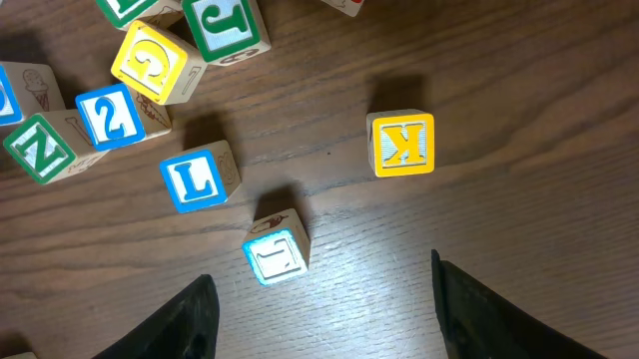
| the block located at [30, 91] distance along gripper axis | 10.2 centimetres |
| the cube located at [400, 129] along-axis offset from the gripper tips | 8.4 centimetres |
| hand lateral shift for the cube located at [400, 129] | right by 4.1 centimetres |
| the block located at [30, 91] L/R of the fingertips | left |
